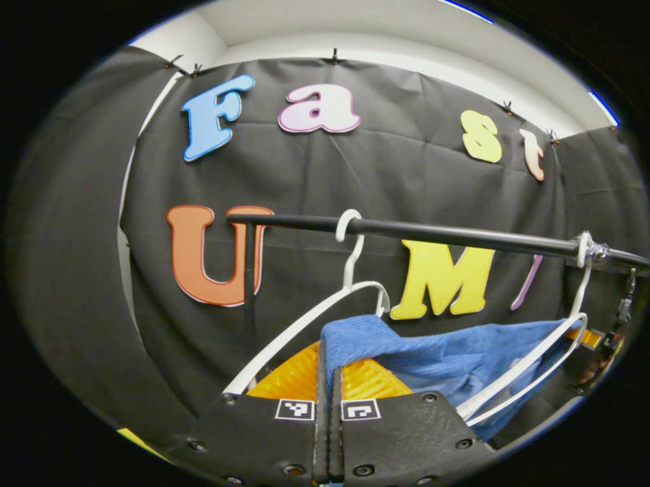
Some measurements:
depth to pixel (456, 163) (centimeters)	48.1
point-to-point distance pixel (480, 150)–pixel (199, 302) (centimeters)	94.0
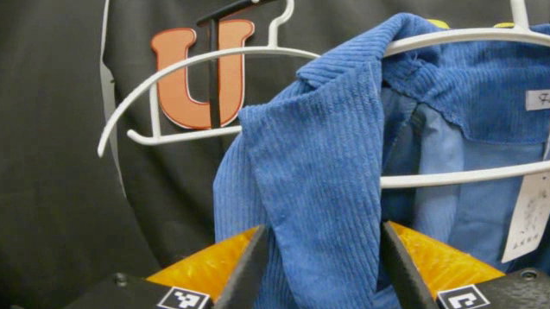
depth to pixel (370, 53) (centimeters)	11.3
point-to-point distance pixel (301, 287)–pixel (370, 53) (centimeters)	13.6
